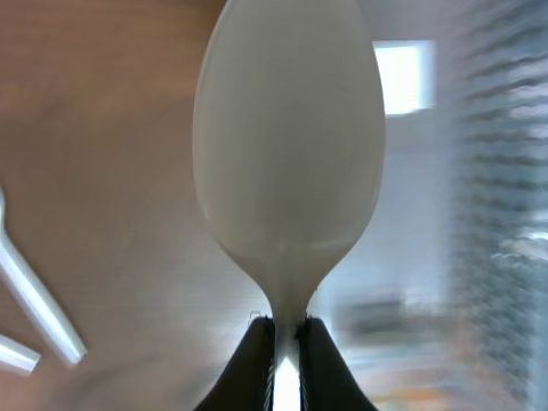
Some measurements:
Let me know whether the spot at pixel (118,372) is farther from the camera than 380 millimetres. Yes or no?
No

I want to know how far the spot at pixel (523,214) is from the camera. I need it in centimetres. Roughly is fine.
Roughly 28 centimetres.

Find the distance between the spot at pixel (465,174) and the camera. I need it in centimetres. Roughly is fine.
27 centimetres.

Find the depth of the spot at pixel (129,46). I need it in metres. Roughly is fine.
I'd say 0.25 metres.

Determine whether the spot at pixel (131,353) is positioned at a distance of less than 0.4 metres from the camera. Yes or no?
Yes

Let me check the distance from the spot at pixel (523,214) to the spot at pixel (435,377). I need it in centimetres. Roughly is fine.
Looks like 14 centimetres.

